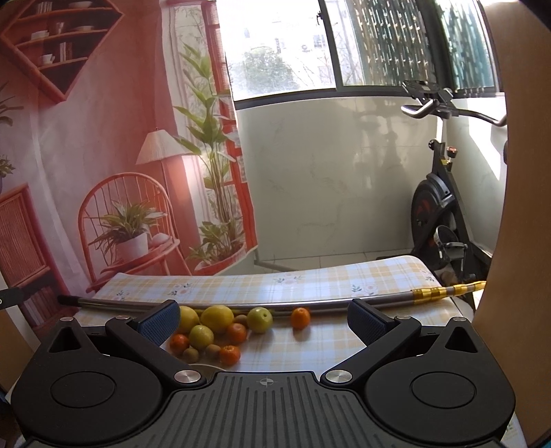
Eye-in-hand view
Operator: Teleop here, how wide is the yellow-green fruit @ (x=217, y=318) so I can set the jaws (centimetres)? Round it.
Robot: about 5 cm
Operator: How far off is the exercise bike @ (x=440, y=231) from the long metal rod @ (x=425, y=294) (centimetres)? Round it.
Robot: about 45 cm
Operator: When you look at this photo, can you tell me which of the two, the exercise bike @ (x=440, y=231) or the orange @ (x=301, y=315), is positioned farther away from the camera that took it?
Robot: the exercise bike
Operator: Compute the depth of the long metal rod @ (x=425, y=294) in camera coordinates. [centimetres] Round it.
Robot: about 42 cm
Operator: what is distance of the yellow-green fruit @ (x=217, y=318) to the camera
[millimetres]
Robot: about 445 mm
